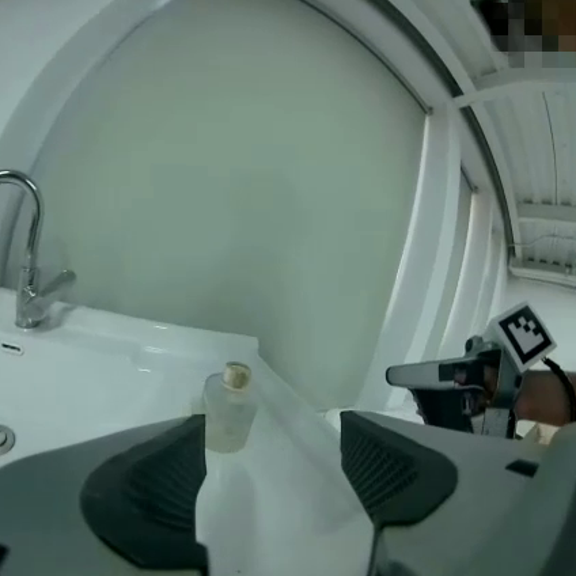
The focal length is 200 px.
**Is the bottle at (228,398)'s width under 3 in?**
Yep.

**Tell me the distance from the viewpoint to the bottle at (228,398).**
Estimated at 20.8 cm.

